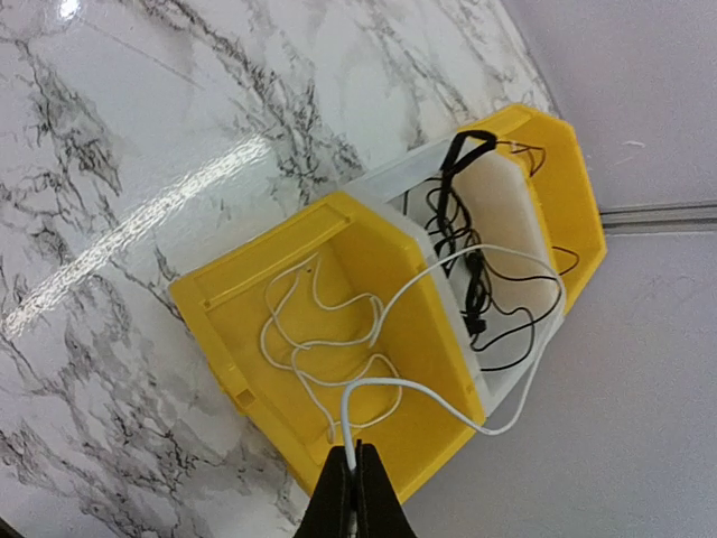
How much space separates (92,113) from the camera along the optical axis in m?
0.187

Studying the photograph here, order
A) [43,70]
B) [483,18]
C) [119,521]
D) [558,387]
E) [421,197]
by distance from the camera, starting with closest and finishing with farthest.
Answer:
[43,70]
[119,521]
[421,197]
[558,387]
[483,18]

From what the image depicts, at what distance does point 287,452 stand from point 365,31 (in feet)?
1.029

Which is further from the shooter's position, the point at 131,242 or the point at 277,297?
the point at 277,297

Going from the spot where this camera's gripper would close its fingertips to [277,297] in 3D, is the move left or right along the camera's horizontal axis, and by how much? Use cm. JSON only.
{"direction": "left", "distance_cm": 4.8}

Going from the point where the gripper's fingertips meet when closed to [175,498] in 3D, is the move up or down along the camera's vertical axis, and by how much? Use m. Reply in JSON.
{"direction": "down", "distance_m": 0.104}

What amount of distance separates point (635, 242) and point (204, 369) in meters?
0.554

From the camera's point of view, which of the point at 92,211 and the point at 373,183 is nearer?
the point at 92,211

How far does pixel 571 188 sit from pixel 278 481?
0.371 m

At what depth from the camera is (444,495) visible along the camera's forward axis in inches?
12.07

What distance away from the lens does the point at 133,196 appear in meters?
0.203

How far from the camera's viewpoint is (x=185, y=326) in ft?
0.719

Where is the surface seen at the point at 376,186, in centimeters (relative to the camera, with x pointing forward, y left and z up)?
(24.0, -1.7, 5.0)

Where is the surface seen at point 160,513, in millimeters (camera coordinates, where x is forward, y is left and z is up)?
(203, 128, -168)

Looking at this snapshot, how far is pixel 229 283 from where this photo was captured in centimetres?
19.3

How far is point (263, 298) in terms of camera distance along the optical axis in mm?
241

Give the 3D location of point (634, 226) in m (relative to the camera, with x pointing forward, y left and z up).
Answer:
(0.457, -0.417, 0.057)

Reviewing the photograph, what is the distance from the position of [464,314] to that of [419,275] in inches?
4.29

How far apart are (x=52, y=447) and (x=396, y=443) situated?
0.230 meters

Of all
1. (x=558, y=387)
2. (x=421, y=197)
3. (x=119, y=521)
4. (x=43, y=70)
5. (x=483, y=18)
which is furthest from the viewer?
(x=483, y=18)

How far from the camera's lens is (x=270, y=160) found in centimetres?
24.8

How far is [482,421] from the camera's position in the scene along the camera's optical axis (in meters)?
0.239

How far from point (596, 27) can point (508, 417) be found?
0.474 metres

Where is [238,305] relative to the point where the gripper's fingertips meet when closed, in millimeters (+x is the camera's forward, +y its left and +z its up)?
(139, 70, 27)

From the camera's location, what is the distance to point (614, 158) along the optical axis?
1.461ft

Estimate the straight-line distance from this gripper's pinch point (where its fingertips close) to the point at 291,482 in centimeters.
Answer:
19.7

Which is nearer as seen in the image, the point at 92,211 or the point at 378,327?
the point at 92,211
